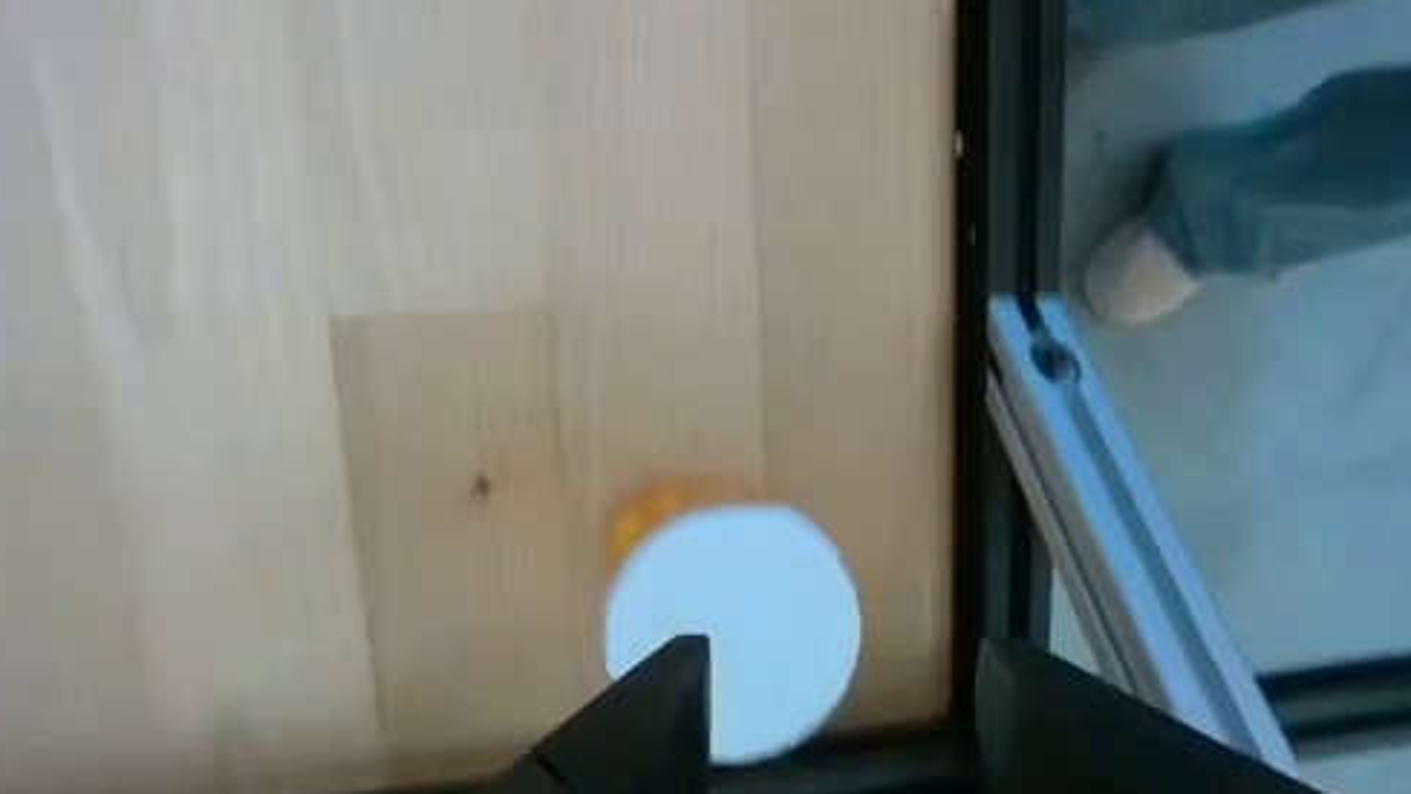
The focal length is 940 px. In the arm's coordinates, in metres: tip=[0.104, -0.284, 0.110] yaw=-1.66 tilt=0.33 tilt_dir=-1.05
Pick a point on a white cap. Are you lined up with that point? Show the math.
White cap: at (734, 578)
Where the gripper would land: (731, 584)
Gap right in the image ≈ 0.001 m
Gap up in the image ≈ 0.001 m
Image right, in the arm's axes = (cos(yaw), sin(yaw)) = (cos(-1.66), sin(-1.66)) = (-0.089, -0.996)
Image up, in the arm's axes = (-sin(yaw), cos(yaw)) = (0.996, -0.089)
Move = gap right × image right + gap up × image up = 0.001 × (-0.089, -0.996) + 0.001 × (0.996, -0.089) = (0.001, -0.001) m
Goal = tip + move = (0.104, -0.284) + (0.001, -0.001) = (0.105, -0.285) m
Length of the move = √(0.001² + (-0.001)²) = 0.001 m
Lined up (within 0.02 m)? 0.001 < 0.02, so yes
